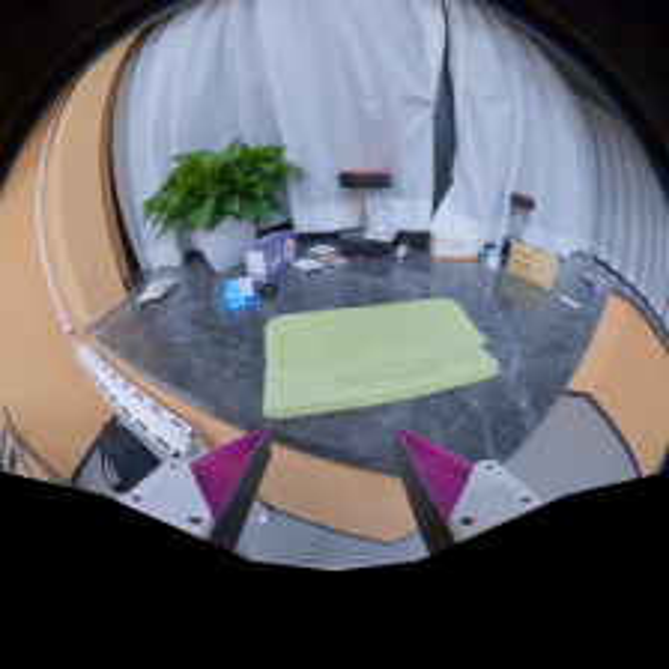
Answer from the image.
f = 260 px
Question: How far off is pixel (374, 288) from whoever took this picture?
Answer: approximately 61.6 cm

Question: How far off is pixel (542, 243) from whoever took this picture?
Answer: approximately 87.6 cm

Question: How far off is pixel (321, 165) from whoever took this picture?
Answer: approximately 70.1 cm

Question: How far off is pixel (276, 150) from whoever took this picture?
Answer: approximately 60.7 cm

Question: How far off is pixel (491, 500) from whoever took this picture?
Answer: approximately 6.8 cm

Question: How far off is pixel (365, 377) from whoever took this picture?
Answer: approximately 35.6 cm

